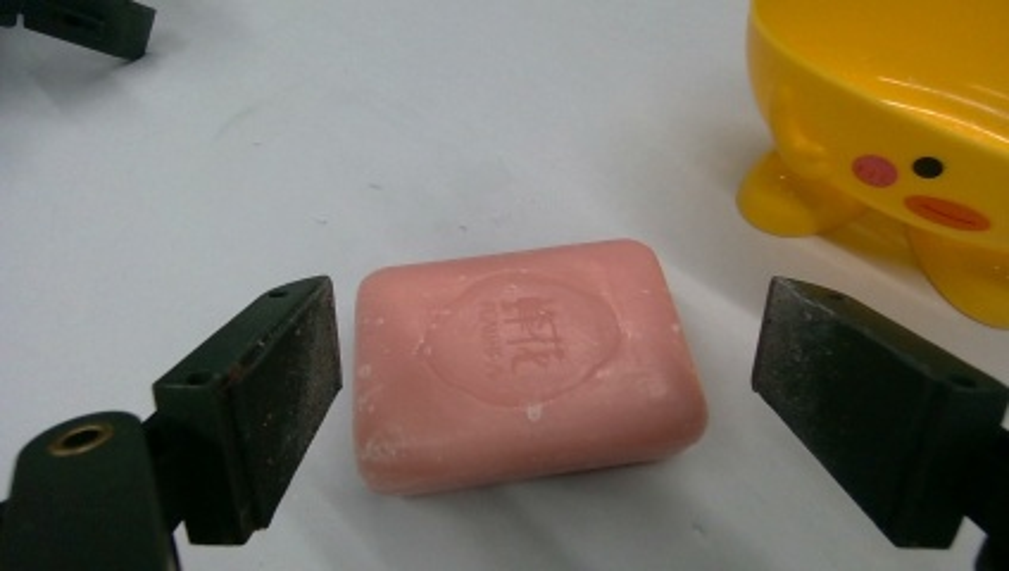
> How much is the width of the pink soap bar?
0.052 m
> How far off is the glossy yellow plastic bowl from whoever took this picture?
0.112 m
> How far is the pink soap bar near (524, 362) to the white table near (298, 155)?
0.129 m
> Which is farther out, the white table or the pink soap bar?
the white table
